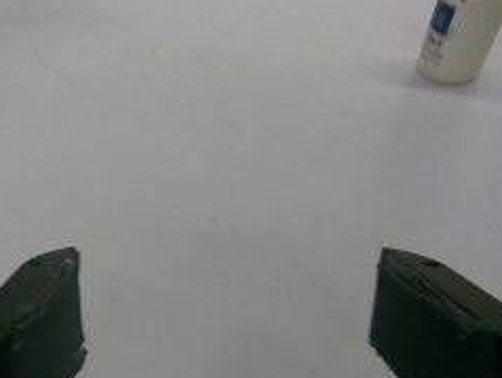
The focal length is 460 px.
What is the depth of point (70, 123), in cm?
23.6
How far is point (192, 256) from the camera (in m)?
0.17
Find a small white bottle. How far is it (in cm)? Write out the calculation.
Position in the image: (465, 24)
Edge pixels: (429, 25), (489, 45)
Size in the image = sqrt((489 - 429)^2 + (45 - 25)^2) = 63 px
Physical size ≈ 2.9 cm
Distance = focal length * physical size / size in the image = 460 * 2.9 / 63 = 21.2 cm
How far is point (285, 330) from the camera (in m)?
0.15
